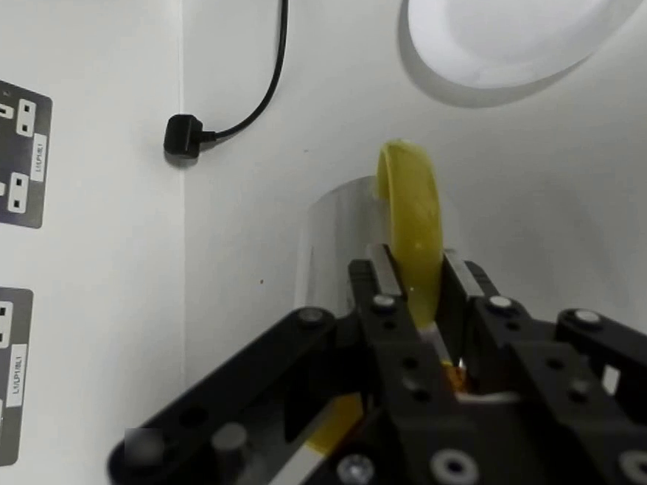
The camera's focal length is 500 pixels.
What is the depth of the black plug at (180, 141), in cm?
58.7
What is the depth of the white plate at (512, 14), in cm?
38.4
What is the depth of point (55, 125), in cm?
52.8
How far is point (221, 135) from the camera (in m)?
0.585
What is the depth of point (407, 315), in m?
0.121
